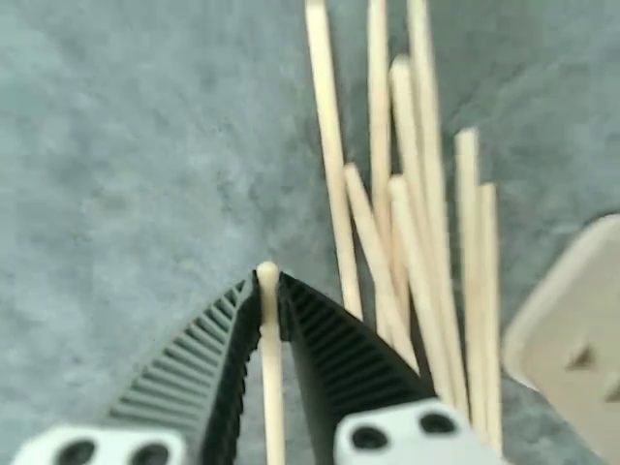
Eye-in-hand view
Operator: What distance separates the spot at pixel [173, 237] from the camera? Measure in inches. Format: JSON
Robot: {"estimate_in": 6.0}
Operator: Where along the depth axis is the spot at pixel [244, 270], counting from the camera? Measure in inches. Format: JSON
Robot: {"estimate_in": 6.1}
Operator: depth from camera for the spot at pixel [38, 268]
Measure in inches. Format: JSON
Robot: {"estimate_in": 6.0}
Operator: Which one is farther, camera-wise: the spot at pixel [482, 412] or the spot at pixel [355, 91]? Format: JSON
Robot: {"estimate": "spot at pixel [482, 412]"}
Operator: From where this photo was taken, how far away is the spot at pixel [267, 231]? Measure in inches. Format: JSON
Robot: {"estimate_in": 6.0}
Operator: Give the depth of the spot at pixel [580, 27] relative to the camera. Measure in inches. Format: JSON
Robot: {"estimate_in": 5.7}
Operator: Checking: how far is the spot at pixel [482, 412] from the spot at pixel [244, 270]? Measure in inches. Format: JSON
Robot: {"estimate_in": 4.2}
